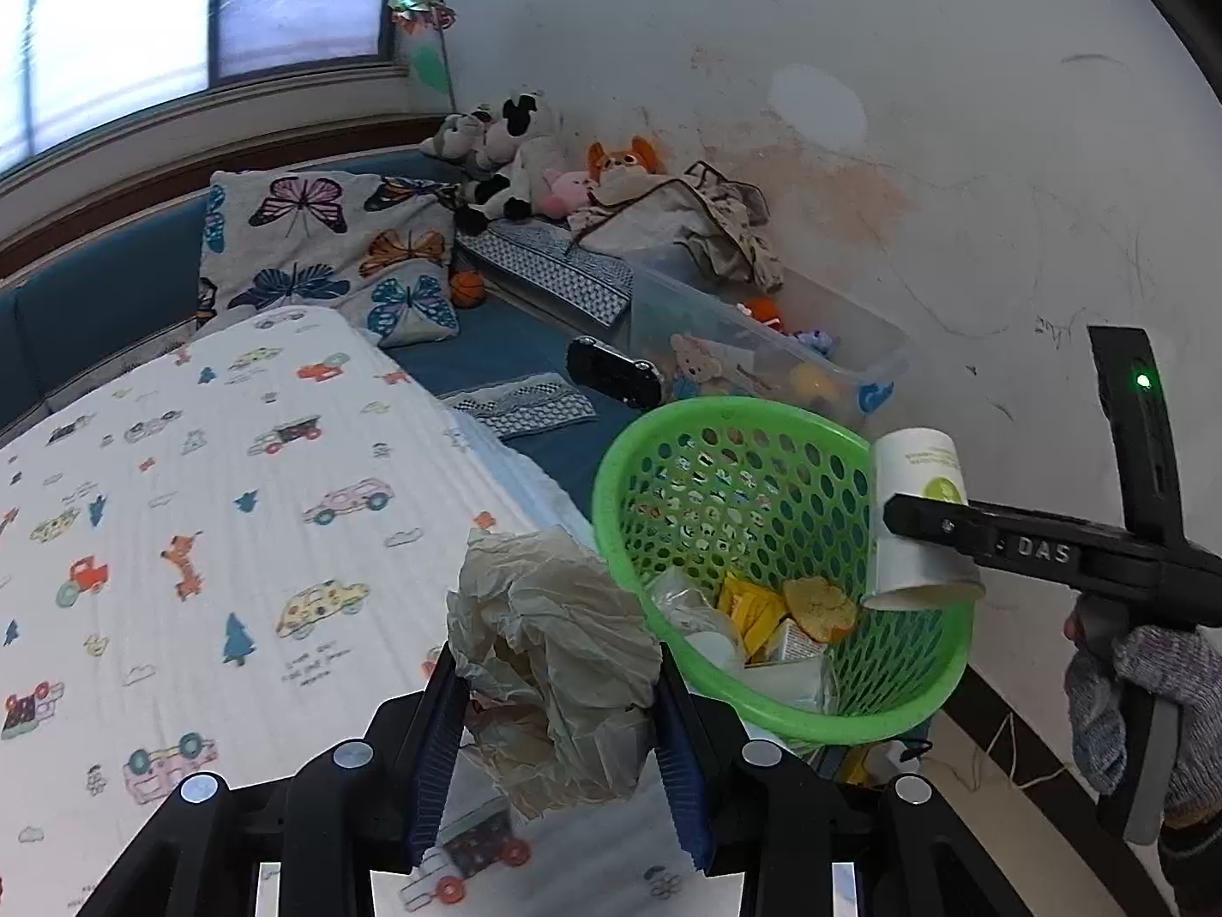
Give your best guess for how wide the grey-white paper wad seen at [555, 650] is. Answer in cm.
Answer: 3.7 cm.
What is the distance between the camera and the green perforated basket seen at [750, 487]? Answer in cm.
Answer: 42.5 cm.
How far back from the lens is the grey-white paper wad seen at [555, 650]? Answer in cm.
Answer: 9.1 cm.
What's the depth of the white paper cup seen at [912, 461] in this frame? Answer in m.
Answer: 0.212 m.
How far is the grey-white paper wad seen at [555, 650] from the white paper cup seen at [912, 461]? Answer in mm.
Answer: 219 mm.
